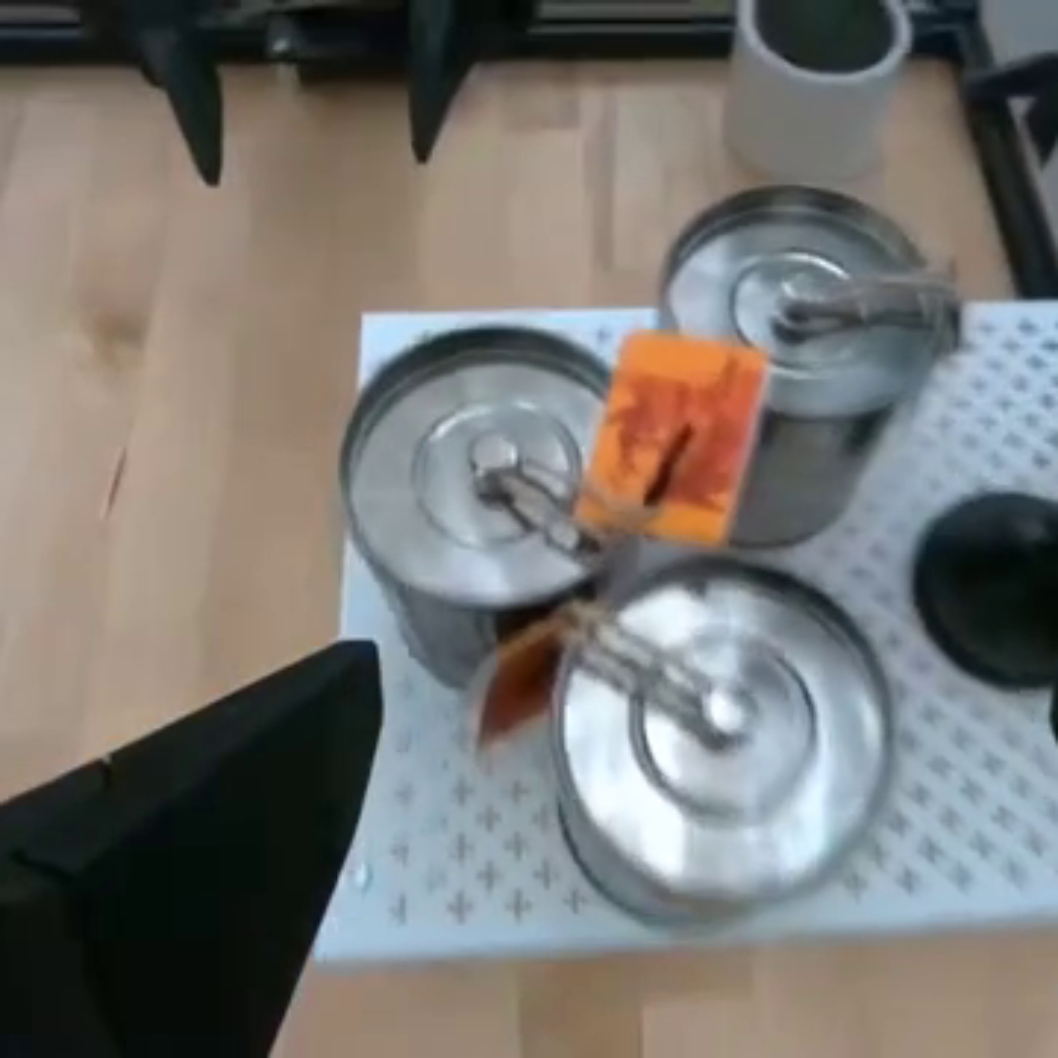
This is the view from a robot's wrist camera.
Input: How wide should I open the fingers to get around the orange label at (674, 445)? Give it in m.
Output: 0.035 m.
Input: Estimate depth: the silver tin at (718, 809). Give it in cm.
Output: 20.2 cm.
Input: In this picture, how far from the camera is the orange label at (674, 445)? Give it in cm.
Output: 21.8 cm.
